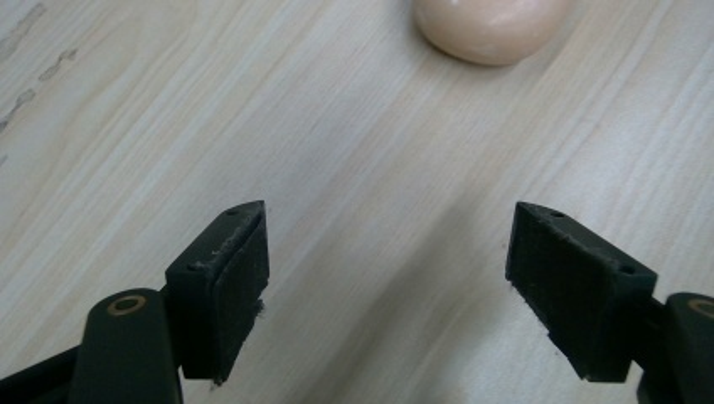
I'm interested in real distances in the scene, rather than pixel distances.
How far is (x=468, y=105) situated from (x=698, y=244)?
9.1 centimetres

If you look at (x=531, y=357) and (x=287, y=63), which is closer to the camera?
(x=531, y=357)

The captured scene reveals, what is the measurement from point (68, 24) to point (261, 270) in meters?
0.145

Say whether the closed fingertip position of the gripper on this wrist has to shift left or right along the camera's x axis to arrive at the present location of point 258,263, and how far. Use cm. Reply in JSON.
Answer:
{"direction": "left", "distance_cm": 3.4}

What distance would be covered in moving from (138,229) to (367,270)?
0.279 feet

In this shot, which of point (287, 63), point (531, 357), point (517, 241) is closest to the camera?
point (517, 241)

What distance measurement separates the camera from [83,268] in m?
0.131

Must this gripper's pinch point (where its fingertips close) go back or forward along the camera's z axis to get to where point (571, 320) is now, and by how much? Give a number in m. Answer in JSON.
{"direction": "back", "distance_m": 0.039}

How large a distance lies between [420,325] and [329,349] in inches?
1.25

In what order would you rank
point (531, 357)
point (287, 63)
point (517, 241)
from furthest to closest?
1. point (287, 63)
2. point (531, 357)
3. point (517, 241)

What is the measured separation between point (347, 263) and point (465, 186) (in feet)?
0.165

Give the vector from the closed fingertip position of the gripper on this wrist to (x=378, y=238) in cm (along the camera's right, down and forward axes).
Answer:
(-0.3, 0.6, 1.6)

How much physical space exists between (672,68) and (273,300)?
0.170 metres

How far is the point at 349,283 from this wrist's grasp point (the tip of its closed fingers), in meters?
0.029

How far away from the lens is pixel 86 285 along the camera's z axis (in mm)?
130

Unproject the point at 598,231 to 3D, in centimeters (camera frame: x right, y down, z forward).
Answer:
(8.5, 1.1, 12.6)

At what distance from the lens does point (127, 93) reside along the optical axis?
14.3 centimetres

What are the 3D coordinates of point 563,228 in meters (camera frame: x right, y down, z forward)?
(0.046, 0.006, 0.079)

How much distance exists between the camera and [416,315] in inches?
4.87

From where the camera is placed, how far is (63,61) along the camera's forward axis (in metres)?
0.147

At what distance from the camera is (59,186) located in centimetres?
13.7

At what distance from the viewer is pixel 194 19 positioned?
0.485 ft

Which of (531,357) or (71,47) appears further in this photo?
(71,47)

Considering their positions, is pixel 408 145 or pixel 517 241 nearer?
pixel 517 241

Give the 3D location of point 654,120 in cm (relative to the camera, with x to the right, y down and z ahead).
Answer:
(11.0, -3.0, 13.2)

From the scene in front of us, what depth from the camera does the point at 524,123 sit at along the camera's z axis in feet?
0.440

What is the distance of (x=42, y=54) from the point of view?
0.485 ft
